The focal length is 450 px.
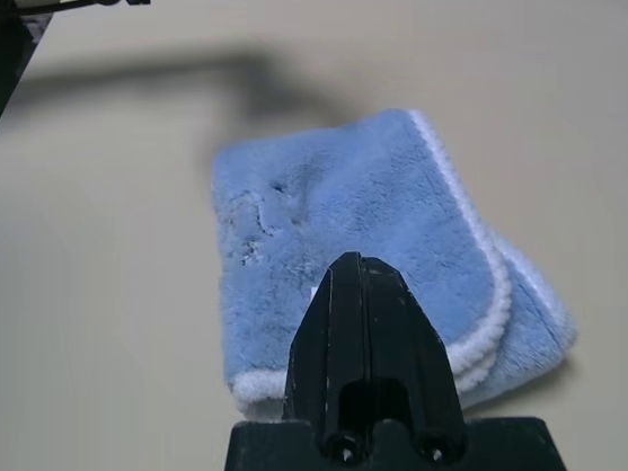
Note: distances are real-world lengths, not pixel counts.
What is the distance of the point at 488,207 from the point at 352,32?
242 mm

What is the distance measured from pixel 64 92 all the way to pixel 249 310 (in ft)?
0.855

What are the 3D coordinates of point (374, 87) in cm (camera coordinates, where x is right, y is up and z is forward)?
(4.7, 11.4, 34.2)

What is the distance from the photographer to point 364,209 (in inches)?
8.46

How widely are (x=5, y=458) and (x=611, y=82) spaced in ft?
1.500

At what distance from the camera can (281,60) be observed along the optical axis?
368 millimetres

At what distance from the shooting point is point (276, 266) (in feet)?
0.607

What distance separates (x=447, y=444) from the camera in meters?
0.067

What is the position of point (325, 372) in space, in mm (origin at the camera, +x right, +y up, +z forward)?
(2, -26, 83)

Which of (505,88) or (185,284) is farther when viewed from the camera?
(505,88)

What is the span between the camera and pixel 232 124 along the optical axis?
30.4 centimetres

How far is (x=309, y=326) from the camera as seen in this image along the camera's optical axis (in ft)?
0.318

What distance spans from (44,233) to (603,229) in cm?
30.3

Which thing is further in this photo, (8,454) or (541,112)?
(541,112)

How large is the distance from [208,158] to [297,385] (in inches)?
8.64

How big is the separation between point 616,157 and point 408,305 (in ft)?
0.893

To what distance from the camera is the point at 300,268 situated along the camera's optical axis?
7.33 inches

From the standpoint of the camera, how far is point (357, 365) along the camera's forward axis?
0.082m

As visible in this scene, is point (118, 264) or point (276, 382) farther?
point (118, 264)

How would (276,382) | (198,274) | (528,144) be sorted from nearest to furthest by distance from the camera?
1. (276,382)
2. (198,274)
3. (528,144)

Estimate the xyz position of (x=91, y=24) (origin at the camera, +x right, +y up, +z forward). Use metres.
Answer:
(-0.206, 0.196, 0.408)

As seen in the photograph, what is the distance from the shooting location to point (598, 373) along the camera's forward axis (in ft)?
0.613

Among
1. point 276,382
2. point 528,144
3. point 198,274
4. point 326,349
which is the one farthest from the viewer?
point 528,144
